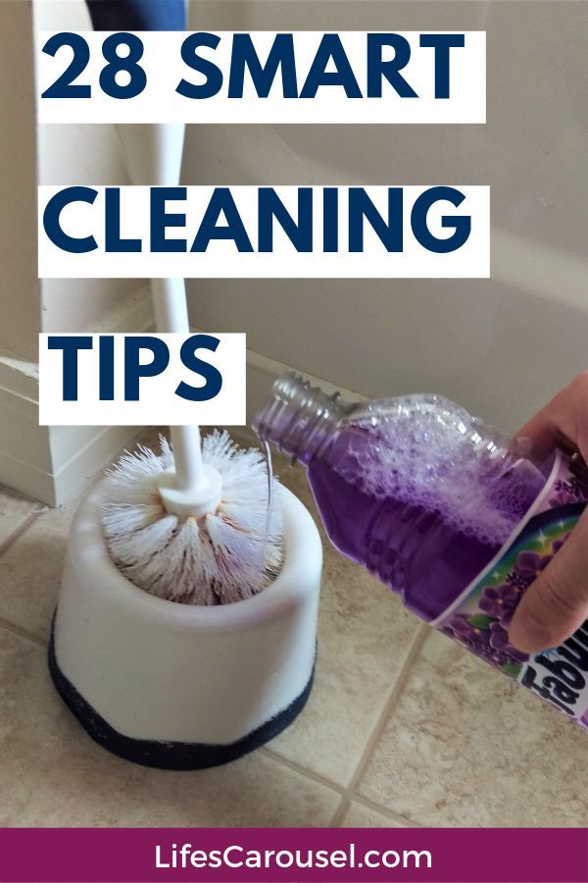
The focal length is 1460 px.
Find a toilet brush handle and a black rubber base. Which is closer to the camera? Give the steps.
Toilet brush handle: pixel (167, 293), depth ≈ 70.7 cm
Black rubber base: pixel (168, 749), depth ≈ 79.3 cm
Depths: 70.7 < 79.3
Closer to the camera: toilet brush handle
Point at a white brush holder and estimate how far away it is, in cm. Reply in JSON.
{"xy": [184, 652], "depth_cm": 74.5}
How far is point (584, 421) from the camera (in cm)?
72.0
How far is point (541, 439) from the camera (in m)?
0.75
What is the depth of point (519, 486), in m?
0.70
